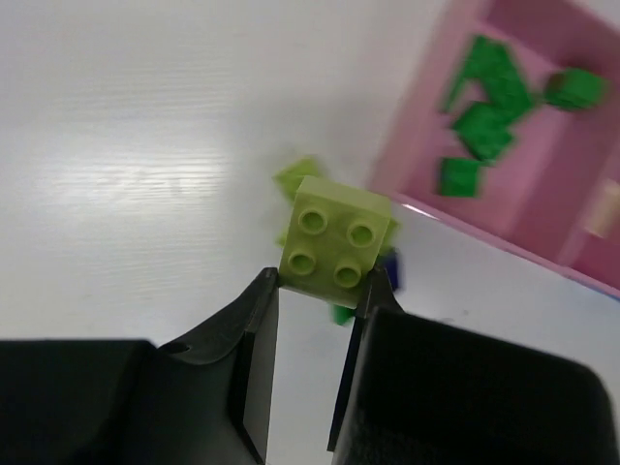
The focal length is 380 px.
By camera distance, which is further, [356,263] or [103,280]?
[103,280]

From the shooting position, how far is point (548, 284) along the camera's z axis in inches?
13.96

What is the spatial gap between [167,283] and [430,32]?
0.285m

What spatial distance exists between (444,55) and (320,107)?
0.098 m

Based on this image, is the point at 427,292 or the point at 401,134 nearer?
the point at 401,134

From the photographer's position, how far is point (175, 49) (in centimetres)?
26.9

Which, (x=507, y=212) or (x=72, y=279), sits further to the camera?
(x=507, y=212)

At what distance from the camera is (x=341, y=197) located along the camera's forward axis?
132 millimetres

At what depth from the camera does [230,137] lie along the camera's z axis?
0.940 ft

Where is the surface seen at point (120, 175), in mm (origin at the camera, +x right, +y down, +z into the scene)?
(-141, -45, 281)

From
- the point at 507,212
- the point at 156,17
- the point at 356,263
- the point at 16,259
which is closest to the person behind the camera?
the point at 356,263

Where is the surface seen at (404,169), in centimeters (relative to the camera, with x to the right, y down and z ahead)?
(6.9, -4.9, 27.9)

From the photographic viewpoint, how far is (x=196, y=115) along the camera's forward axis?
28.0 cm

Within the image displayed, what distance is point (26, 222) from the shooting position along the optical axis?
27.9 centimetres

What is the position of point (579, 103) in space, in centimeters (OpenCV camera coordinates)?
(21.9, -10.8, 30.6)

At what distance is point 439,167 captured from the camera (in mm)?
313

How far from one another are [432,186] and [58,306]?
1.031ft

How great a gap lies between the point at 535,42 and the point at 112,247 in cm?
37.0

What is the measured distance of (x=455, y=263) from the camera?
0.336 meters

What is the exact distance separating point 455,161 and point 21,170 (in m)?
0.329

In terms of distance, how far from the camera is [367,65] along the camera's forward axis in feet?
0.950

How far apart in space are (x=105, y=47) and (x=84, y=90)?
3.3 centimetres

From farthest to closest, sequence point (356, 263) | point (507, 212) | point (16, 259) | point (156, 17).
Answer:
point (507, 212)
point (16, 259)
point (156, 17)
point (356, 263)
